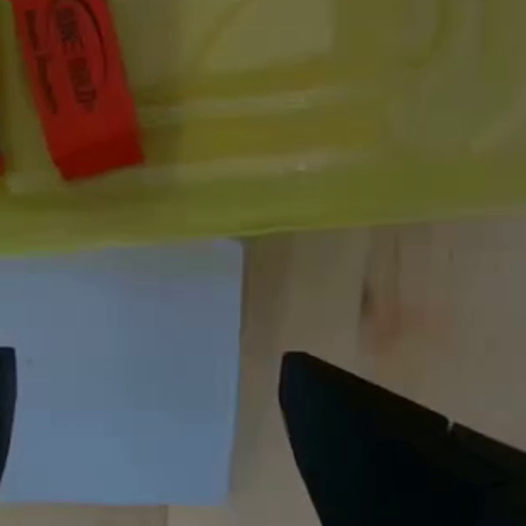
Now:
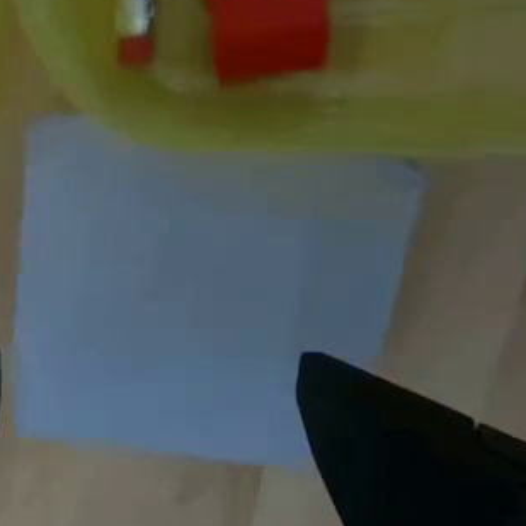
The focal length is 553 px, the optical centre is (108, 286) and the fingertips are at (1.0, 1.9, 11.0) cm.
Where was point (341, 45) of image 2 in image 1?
[153, 146]
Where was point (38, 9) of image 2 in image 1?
out of view
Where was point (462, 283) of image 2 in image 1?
[303, 330]
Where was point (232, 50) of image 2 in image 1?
[65, 157]
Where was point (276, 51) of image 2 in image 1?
[100, 157]
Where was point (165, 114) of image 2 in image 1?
[18, 217]
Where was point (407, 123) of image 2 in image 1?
[223, 204]
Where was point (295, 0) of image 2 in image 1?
[107, 112]
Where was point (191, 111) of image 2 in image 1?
[41, 215]
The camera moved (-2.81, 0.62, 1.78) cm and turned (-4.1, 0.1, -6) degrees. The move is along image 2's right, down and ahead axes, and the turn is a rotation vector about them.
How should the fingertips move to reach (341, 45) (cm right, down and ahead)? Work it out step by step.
In image 1: (153, 146)
Lens distortion: small
Corrected for the turn = (153, 146) rotated by (4.1, -0.1, 6) degrees = (170, 109)
Disparity in x = 170 - 341 = -171 px
Pixels from centre = 170 - 108 = 62 px
Depth = (focal length * move right - pixels from centre * move ahead) / disparity = (553 * (-2.81) - 62 * 1.78) / (-171) = (-1553.93 - 110.36) / (-171) = -1664.29 / (-171) = 9.7 cm
Right of the camera = (x - centre x) * depth / focal length = (341 - 108) * 9.7 / 553 = 4.1 cm
Down from the camera = (y - centre y) * depth / focal length = (45 - 286) * 9.7 / 553 = -4.2 cm
From the fingertips = (right, down, depth) - fingertips = (4.1, -4.2, 9.7) - (1.0, 1.9, 11.0) = (3.1, -6.1, -1.3) cm
Between the fingers? no
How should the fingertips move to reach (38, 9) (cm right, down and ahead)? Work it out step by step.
In image 1: out of view, so can't triangulate
Estimated depth ≈ 9.3 cm
Right of the camera = (x - centre x) * depth / focal length = (38 - 108) * 9.3 / 553 = -1.2 cm
Down from the camera = (y - centre y) * depth / focal length = (9 - 286) * 9.3 / 553 = -4.7 cm
From the fingertips = (right, down, depth) - fingertips = (-1.2, -4.7, 9.3) - (1.0, 1.9, 11.0) = (-2.2, -6.6, -1.7) cm
Between the fingers? no
